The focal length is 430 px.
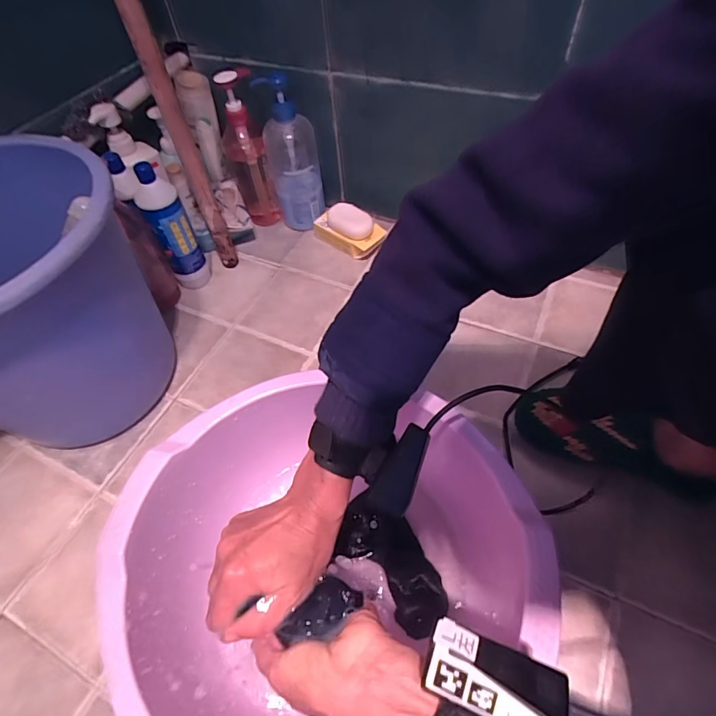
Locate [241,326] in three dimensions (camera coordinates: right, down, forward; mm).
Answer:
(-183, -50, 672)

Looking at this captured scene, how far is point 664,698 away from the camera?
0.393 m

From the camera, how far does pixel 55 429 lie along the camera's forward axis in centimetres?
52.6

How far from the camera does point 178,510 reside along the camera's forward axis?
42.2cm

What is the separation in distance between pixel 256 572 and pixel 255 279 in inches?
20.67

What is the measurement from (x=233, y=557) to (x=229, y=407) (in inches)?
6.58

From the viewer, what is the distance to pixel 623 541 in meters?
0.461

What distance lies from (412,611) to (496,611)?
83 millimetres

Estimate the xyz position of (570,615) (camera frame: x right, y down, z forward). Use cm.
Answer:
(21.8, 26.5, 43.9)

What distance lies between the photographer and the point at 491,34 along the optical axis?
0.616 m

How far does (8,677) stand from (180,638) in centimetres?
21.0

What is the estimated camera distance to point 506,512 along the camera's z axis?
360mm

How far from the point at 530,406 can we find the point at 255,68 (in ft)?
2.049

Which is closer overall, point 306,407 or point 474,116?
point 306,407

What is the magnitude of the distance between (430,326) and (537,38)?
0.589m

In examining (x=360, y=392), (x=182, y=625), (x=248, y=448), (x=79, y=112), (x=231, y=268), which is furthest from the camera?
(x=231, y=268)

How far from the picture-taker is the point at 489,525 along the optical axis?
39.5 cm

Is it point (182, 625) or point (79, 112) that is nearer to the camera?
point (182, 625)

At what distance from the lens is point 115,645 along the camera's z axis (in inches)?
12.76

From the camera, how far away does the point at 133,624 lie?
33.9cm

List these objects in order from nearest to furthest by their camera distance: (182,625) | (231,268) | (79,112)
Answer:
(182,625)
(79,112)
(231,268)

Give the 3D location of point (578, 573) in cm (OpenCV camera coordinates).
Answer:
(23.5, 23.0, 45.6)

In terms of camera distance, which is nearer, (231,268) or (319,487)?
(319,487)
